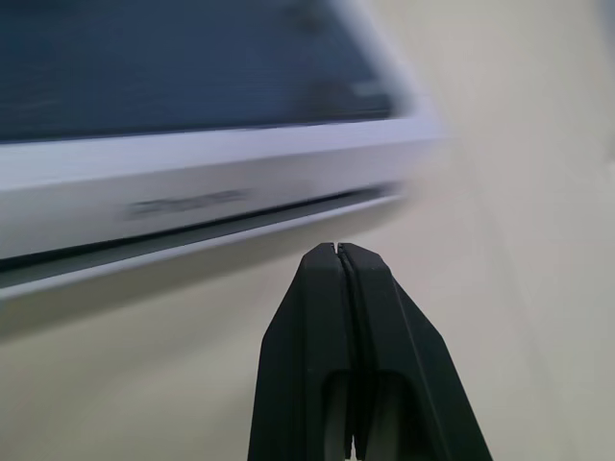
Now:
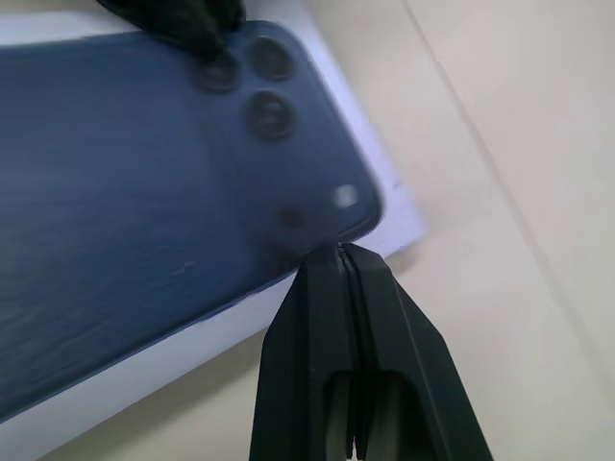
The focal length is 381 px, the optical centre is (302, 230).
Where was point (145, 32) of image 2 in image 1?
out of view
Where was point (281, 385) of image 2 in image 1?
on the gripper
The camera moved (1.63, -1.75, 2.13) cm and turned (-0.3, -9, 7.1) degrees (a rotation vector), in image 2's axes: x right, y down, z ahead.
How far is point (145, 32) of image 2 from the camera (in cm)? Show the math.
Match in image 1: out of view, so can't triangulate
Depth ≈ 10.8 cm
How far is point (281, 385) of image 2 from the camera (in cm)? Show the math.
Match in image 1: it moves with the camera, so can't triangulate
Depth ≈ 5.8 cm
